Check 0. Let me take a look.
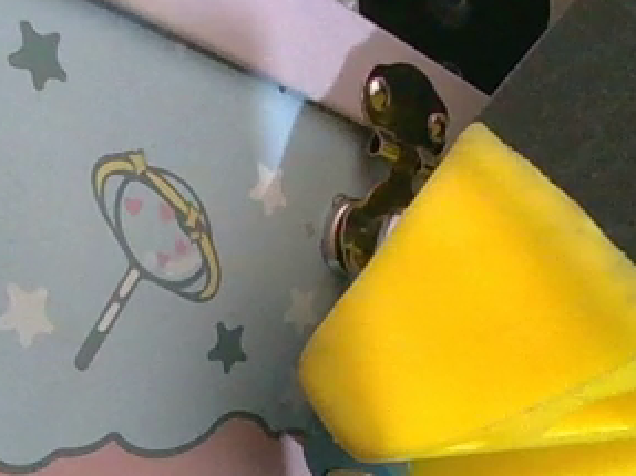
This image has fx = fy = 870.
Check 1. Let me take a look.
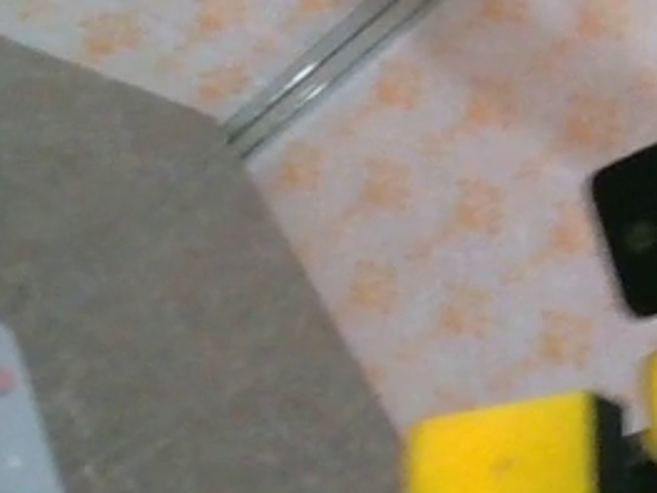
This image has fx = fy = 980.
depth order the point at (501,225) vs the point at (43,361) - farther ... The point at (501,225)
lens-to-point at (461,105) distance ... 0.89 m
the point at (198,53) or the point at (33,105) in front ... The point at (33,105)
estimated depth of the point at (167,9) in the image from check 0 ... 0.10 m
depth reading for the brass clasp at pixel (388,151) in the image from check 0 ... 0.13 m
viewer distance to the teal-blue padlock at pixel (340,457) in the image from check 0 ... 0.11 m
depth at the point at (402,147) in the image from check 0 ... 0.13 m
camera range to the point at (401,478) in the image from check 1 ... 0.78 m
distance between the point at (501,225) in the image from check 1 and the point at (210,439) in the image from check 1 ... 0.35 m
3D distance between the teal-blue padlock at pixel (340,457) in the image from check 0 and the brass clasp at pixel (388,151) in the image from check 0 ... 0.05 m
